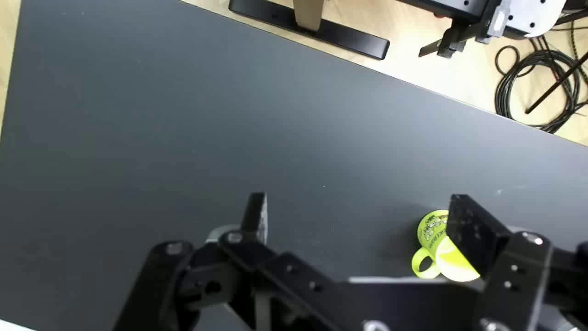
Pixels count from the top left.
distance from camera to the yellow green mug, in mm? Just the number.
543
